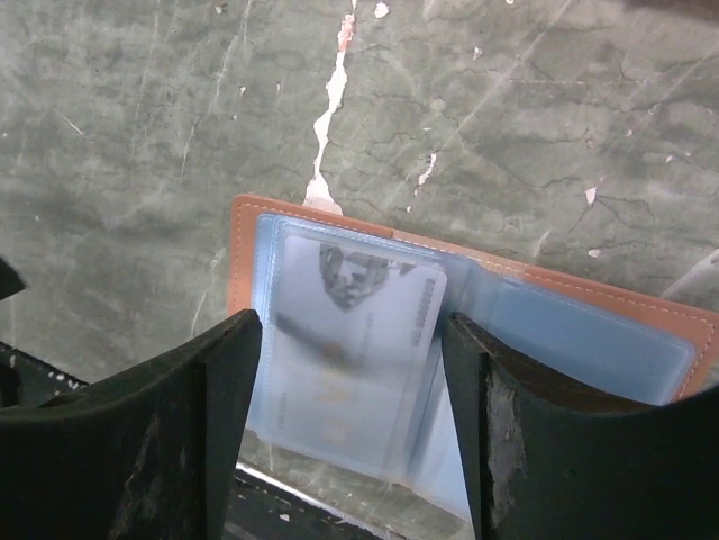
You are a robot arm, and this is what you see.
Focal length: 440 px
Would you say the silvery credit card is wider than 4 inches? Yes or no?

No

